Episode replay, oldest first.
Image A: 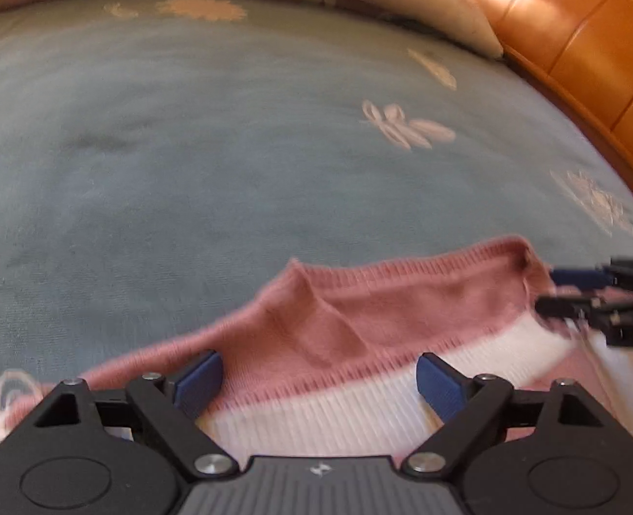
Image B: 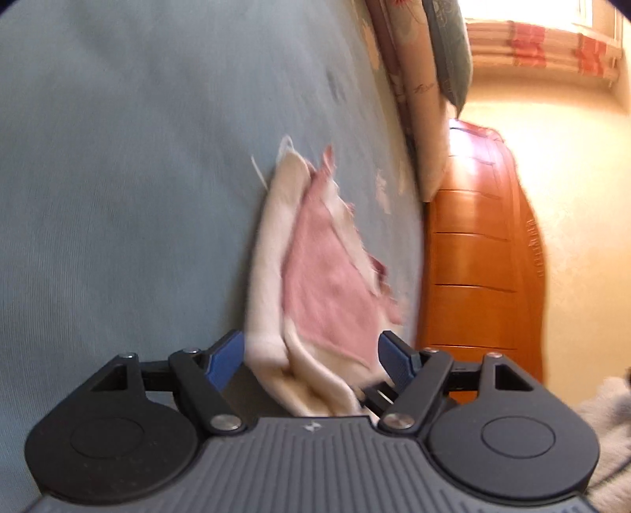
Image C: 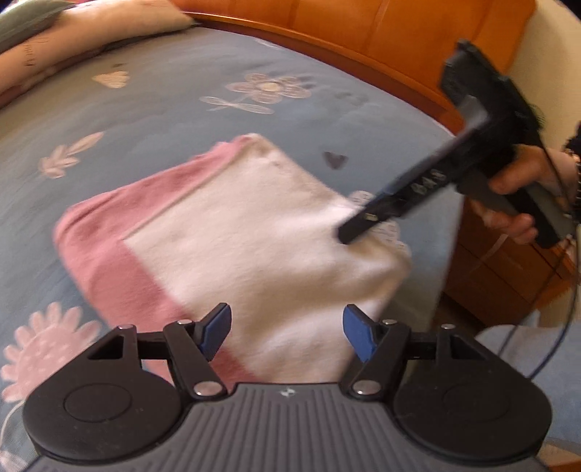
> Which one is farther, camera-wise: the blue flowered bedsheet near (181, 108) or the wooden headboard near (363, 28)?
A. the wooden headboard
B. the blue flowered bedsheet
A
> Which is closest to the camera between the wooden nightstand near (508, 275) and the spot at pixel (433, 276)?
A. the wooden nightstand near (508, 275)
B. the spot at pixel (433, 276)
B
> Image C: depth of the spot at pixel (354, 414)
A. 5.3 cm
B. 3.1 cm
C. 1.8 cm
A
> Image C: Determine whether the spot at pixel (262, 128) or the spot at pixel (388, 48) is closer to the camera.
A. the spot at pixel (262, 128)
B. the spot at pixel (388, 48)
A
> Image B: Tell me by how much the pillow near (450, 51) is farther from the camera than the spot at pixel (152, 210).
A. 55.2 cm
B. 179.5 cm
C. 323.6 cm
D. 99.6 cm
A
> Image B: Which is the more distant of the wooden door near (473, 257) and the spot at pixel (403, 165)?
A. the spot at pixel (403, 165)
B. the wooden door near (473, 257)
B
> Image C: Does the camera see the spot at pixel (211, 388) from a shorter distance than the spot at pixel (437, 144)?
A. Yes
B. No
A
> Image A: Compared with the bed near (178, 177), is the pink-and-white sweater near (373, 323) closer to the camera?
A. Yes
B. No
A
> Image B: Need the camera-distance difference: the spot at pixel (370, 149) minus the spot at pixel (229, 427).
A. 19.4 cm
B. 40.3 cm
B
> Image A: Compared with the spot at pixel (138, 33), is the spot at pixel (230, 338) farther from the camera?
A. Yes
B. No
B
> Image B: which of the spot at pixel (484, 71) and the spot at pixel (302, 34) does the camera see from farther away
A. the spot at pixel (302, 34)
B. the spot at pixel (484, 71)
B
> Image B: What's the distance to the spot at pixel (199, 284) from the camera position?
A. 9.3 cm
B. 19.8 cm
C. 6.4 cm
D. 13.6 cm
D
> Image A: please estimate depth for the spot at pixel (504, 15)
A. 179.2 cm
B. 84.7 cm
B
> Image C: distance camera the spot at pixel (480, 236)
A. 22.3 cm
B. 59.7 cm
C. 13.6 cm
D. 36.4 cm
B
